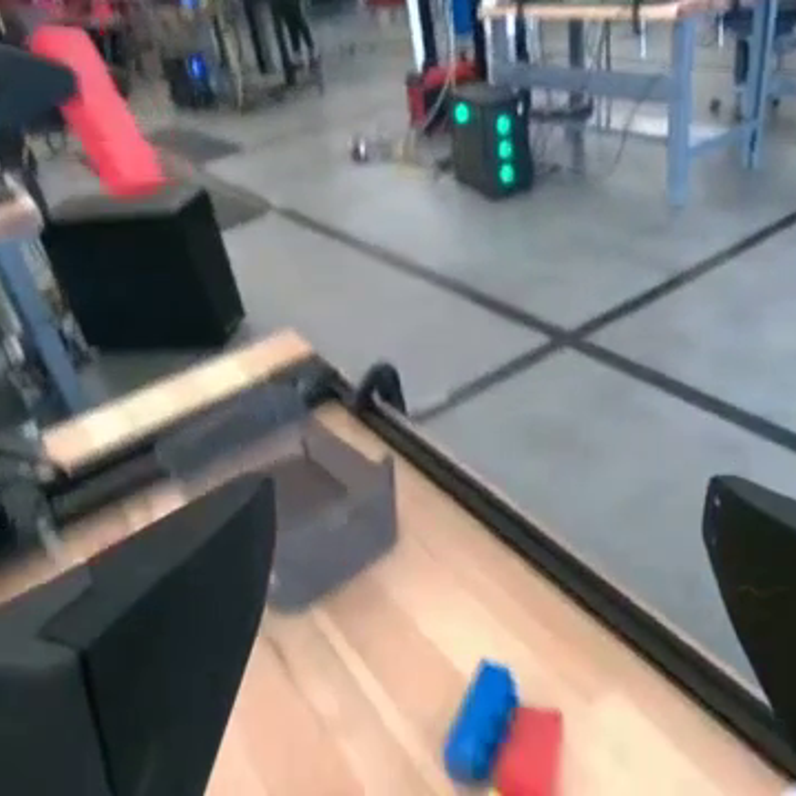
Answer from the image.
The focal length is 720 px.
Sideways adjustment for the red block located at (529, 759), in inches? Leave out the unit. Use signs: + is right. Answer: 2.1
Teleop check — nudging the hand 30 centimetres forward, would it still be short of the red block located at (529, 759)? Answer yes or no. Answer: No.
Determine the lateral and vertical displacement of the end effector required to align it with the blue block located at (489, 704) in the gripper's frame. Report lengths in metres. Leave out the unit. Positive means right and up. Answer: (0.034, -0.267)
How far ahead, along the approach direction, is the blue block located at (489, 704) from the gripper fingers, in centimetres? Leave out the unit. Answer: 23.5
